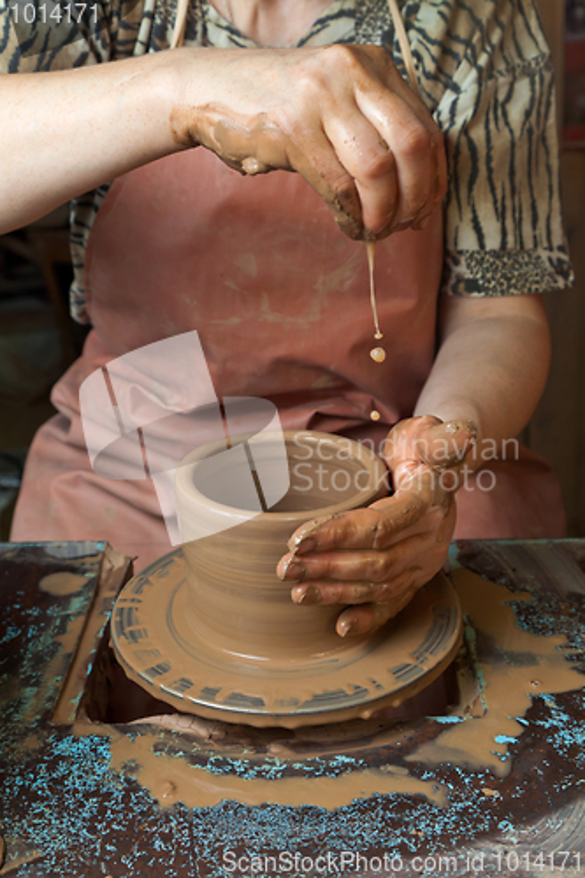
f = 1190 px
Input: Estimate the camera's range to the point at (529, 255).
(1) 70.4 centimeters
(2) 124.8 centimeters
Output: 2
Input: Estimate the camera's range to the wet clay pot.
(1) 124.5 centimeters
(2) 58.4 centimeters
(3) 40.0 centimeters
(4) 85.3 centimeters
Output: 4
Input: Estimate the camera's range to the pottery wheel.
(1) 85.7 centimeters
(2) 57.8 centimeters
Output: 1
